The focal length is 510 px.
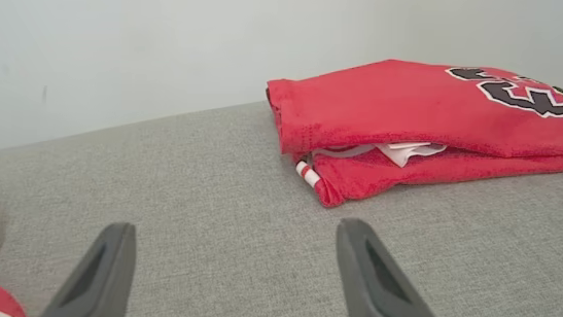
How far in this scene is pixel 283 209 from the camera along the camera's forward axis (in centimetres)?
29.8

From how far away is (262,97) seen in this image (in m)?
0.652

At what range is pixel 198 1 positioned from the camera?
59.8 cm

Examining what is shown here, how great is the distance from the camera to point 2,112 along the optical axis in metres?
0.600

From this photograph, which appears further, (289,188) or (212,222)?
(289,188)

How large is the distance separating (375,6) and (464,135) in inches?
14.31

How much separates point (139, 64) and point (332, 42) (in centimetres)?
23.6

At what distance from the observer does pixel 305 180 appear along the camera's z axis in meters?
0.326

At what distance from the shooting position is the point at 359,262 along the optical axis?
0.094 metres

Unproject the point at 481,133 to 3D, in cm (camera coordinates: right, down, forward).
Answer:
(12.2, -1.5, 31.9)

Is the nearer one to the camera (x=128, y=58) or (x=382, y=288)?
(x=382, y=288)

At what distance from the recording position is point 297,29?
2.072 feet

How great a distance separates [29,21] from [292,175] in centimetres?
40.8

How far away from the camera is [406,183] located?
31.3 centimetres

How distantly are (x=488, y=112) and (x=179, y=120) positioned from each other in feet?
0.839

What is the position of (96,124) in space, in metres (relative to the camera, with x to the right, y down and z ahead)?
(-0.231, -0.043, 0.627)

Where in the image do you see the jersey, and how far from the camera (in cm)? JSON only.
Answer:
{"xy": [440, 117], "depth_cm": 32.5}

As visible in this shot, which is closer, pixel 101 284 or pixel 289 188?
pixel 101 284
